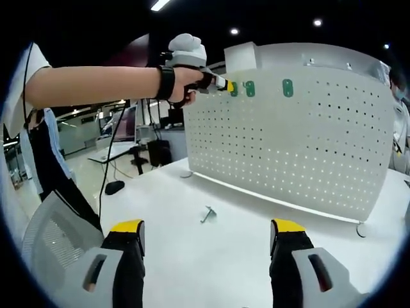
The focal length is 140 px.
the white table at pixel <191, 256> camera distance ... 216 mm
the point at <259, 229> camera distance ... 269 mm
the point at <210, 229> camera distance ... 286 mm
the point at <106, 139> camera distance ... 3153 mm
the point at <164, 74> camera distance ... 165 mm
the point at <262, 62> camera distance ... 2110 mm
